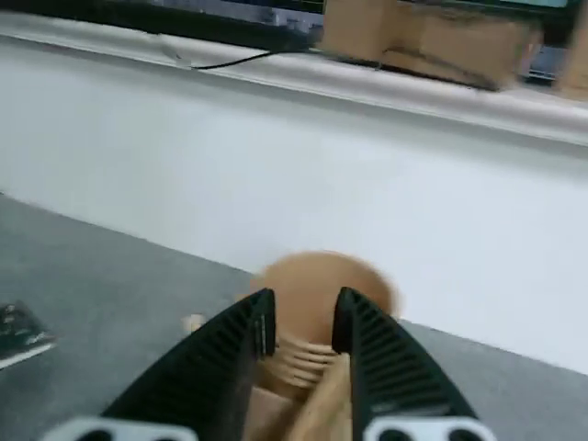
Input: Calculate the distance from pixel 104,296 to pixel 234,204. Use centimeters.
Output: 17.5cm
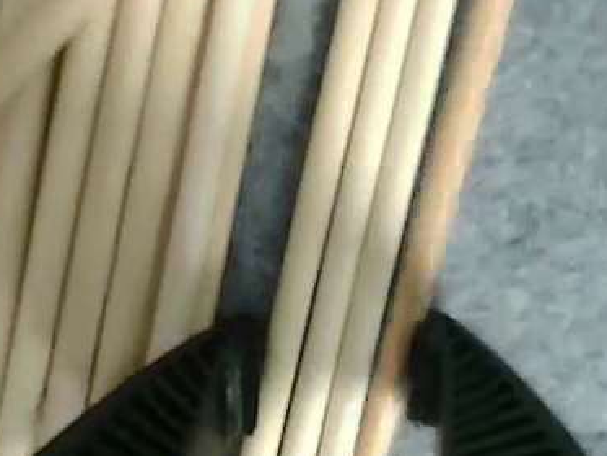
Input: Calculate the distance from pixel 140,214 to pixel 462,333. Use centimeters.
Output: 5.2cm
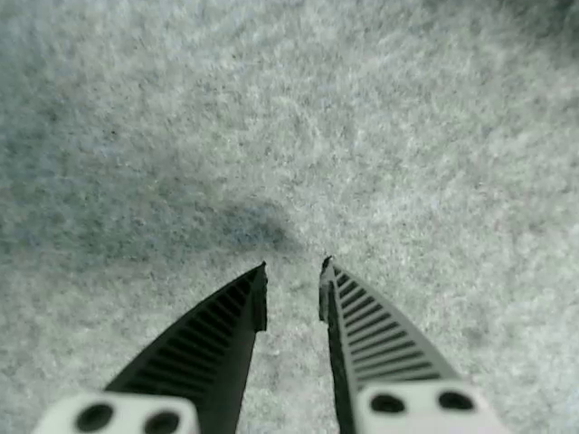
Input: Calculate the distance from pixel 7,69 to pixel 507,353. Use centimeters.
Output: 19.5cm
